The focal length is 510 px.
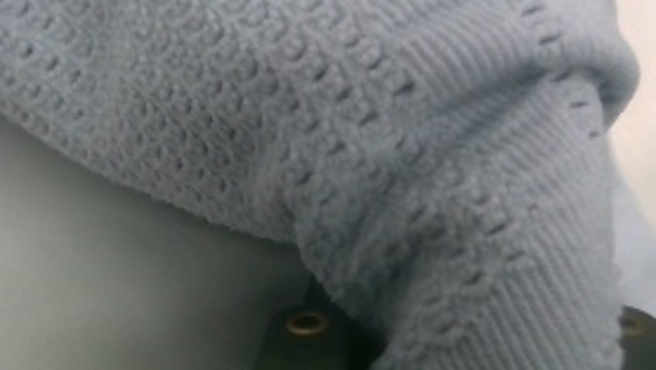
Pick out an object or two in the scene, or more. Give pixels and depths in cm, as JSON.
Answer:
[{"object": "knit fabric", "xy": [473, 283], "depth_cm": 6.4}]

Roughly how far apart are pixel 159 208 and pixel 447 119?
0.07 meters

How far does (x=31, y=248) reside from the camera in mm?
100

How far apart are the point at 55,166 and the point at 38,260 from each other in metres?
0.02

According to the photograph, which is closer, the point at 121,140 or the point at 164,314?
the point at 121,140

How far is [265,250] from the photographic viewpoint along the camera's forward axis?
124 mm

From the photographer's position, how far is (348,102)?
0.233 ft

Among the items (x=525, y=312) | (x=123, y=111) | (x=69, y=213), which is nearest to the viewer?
(x=525, y=312)

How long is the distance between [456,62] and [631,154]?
21.6cm

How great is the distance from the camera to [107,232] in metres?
0.11

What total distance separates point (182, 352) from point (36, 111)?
0.05m

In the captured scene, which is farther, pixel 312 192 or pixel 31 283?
pixel 31 283

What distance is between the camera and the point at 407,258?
0.229ft

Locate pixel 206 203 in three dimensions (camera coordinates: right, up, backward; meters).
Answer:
(-0.019, -0.003, -0.086)

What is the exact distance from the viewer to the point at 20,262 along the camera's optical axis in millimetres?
98

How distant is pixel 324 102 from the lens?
7.2 cm

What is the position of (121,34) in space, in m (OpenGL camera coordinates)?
(-0.030, 0.022, -0.080)

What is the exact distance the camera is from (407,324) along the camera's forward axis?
68 mm
